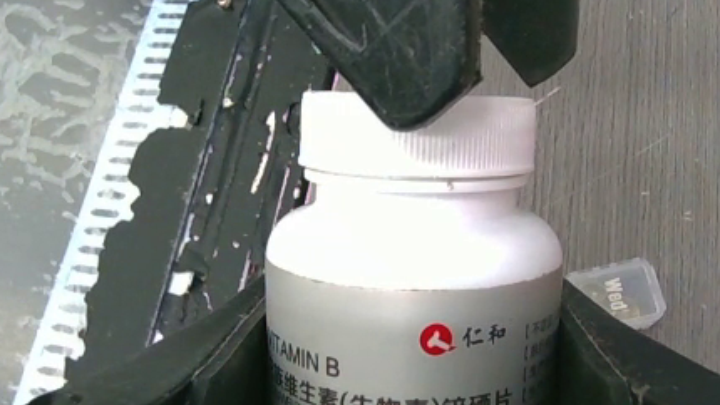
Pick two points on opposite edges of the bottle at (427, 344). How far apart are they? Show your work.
Physical size ≈ 4.5 cm
Endpoints: (268, 344), (553, 344)
Size in pixels = 553 - 268 = 285 px
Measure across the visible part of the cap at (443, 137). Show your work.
Physical size ≈ 3.6 cm
Endpoints: (302, 133), (535, 140)
Size in pixels = √((535 - 302)² + (140 - 133)²) = 233 px
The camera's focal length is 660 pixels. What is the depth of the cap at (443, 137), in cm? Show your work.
Distance = focal length × physical size / size in pixels = 660 × 3.6 / 233 = 10.2 cm
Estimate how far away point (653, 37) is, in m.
0.355
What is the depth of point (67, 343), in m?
0.341
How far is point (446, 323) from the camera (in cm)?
9.0
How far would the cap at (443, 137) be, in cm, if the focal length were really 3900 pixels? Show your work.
Distance = focal length × physical size / size in pixels = 3900 × 3.6 / 233 = 60.3 cm
